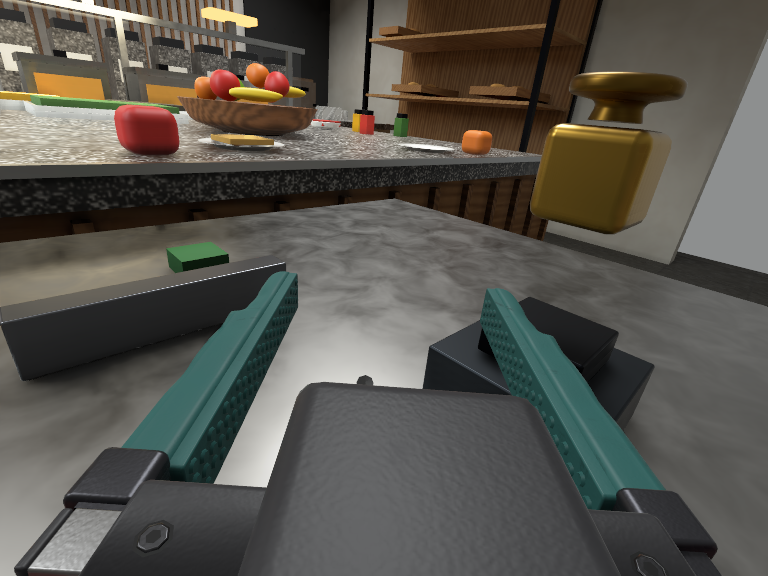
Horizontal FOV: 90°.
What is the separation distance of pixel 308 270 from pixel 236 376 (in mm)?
426

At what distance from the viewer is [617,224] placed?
0.206 m

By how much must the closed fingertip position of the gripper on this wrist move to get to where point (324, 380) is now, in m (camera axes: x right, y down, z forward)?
(-0.051, 0.071, 0.143)

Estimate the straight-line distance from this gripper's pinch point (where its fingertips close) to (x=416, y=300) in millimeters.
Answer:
296

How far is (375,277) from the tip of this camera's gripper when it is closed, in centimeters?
34.8

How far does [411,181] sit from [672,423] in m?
1.046

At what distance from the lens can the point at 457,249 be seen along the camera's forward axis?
0.658 meters

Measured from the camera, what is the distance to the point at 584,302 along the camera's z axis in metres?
0.499

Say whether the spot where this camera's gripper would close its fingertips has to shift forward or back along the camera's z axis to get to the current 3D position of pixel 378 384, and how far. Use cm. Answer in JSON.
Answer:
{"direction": "forward", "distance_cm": 14.5}

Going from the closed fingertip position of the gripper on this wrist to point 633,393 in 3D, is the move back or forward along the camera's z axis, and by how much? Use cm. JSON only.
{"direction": "forward", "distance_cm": 8.1}

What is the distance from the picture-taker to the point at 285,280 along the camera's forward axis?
0.156 meters

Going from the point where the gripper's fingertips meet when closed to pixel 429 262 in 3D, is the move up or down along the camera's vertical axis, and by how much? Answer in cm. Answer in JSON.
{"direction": "up", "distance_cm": 4.3}

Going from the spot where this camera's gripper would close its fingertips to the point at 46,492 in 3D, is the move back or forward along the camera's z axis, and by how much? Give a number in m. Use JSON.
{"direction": "forward", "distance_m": 0.039}

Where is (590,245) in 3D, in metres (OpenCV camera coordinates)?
(2.120, -0.436, 3.939)

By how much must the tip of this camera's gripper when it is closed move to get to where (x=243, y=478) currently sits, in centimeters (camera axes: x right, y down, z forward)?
(-8.5, 10.7, 5.6)

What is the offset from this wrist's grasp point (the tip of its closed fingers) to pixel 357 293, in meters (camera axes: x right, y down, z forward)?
(-0.035, 0.002, 0.297)

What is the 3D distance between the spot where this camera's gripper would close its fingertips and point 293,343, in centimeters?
21.3

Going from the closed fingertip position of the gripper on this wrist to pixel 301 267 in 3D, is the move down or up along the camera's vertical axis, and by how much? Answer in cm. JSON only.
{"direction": "up", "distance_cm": 3.2}

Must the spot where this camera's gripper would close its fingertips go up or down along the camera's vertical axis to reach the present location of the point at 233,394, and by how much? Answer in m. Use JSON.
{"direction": "down", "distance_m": 0.023}

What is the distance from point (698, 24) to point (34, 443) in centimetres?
448.8
